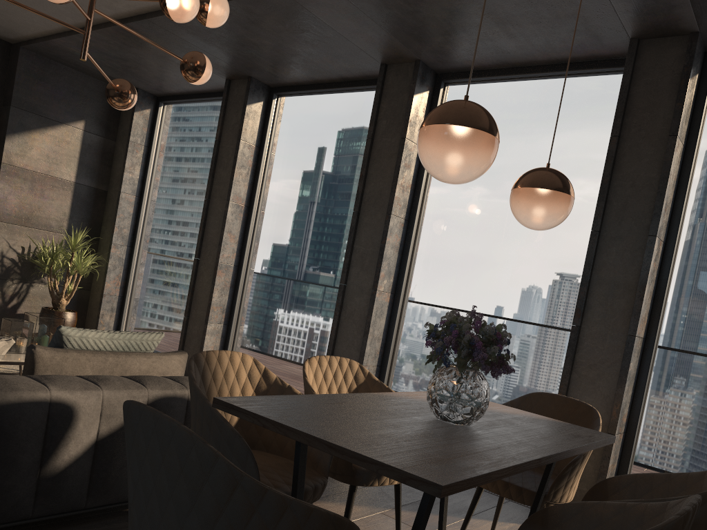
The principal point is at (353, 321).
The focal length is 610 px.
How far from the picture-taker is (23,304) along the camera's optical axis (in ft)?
22.1

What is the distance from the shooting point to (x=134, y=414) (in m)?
1.28

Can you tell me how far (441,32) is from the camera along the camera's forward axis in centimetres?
416

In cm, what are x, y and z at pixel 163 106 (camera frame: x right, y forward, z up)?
(-223, 717, 252)

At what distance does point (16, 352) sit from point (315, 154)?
303 cm

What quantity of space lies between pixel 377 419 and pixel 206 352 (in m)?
0.73

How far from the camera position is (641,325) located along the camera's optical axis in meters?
3.66

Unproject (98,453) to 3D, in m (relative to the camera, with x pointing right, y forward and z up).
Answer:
(-1.03, 2.46, -0.53)

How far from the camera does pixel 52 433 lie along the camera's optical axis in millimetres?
2293

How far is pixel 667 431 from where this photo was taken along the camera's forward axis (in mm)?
3738

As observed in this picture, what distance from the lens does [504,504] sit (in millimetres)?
3879

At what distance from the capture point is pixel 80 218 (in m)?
7.06

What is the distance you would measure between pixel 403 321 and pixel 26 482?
3201mm

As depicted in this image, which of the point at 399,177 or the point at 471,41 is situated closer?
the point at 471,41

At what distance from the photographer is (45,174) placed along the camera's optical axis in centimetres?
667

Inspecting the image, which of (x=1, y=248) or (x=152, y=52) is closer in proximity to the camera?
(x=152, y=52)

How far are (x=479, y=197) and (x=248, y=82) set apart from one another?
268 cm

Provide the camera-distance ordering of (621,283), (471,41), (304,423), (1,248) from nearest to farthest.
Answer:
1. (304,423)
2. (621,283)
3. (471,41)
4. (1,248)

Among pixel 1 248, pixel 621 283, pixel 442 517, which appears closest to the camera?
pixel 442 517

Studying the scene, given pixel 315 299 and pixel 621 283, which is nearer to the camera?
pixel 621 283

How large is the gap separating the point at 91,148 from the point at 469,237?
4760 mm

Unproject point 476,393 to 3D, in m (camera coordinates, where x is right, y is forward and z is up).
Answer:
(0.41, 2.01, -0.24)

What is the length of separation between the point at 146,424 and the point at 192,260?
5.62 metres
